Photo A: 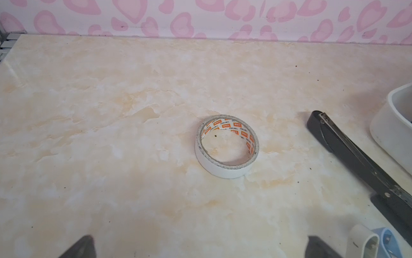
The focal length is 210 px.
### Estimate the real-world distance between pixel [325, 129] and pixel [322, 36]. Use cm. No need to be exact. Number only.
37

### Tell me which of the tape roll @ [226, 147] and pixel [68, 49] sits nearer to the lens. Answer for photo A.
tape roll @ [226, 147]

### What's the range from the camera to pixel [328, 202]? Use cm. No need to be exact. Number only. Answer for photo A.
30

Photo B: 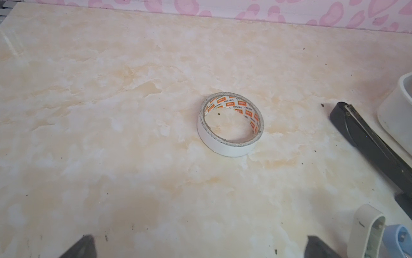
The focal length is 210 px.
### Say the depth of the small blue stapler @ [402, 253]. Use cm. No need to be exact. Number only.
22

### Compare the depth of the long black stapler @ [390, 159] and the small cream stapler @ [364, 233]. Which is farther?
long black stapler

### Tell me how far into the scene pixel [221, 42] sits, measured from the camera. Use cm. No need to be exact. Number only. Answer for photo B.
44

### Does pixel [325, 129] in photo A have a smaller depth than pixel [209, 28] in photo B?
yep

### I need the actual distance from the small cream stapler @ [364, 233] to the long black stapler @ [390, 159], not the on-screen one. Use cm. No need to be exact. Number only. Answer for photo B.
14

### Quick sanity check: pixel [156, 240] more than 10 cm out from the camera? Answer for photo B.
yep

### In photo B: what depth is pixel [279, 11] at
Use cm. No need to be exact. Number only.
54

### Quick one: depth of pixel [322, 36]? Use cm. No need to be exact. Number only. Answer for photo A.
60

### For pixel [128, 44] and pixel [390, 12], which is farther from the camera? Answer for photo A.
pixel [390, 12]

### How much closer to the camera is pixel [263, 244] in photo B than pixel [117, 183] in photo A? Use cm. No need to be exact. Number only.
4

